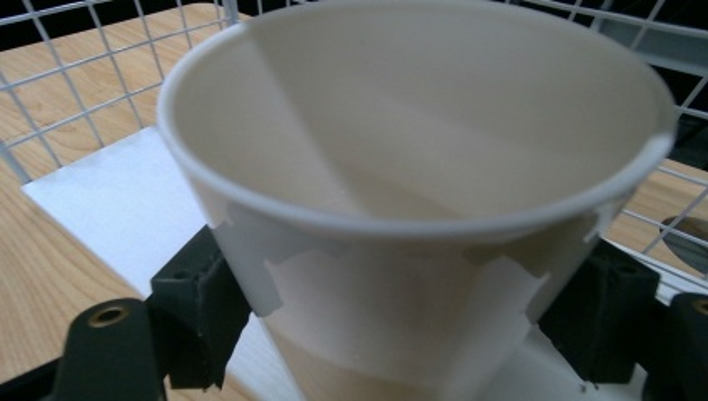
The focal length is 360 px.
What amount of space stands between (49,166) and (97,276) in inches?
4.02

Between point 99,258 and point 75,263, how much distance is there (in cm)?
1.0

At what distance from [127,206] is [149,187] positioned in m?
0.015

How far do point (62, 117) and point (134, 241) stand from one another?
0.164 meters

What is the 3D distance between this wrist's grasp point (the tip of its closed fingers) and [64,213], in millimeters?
166

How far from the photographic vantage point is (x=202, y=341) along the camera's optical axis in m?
0.065

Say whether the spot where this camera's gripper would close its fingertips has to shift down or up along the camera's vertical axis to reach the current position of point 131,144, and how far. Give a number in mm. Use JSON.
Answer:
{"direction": "up", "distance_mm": 41}

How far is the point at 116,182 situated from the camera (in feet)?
0.644

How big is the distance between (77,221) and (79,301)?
4.0 cm

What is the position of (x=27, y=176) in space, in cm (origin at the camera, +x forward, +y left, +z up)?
(19.2, 17.3, 1.3)

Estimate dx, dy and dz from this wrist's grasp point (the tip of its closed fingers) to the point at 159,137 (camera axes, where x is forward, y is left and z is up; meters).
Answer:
(0.115, 0.131, 0.046)

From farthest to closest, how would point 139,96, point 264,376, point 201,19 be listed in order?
point 201,19
point 139,96
point 264,376

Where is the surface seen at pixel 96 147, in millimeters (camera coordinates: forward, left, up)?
(238, 170, 35)

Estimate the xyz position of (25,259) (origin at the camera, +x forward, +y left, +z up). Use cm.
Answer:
(17.5, 15.9, -2.9)

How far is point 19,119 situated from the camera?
257 millimetres

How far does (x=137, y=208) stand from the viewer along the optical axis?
7.26 inches

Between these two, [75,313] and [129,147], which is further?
[129,147]

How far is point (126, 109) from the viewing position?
27.1cm

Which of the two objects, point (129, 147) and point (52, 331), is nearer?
point (52, 331)

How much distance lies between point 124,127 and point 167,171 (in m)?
0.083

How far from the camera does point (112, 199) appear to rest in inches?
7.39

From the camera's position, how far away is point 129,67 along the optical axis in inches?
12.69

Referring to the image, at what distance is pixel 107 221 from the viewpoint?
17.7cm

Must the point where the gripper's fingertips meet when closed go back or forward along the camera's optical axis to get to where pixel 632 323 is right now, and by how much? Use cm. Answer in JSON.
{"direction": "back", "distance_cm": 4.6}

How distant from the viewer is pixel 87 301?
16.2cm

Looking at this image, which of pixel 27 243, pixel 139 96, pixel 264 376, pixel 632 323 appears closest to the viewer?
pixel 632 323
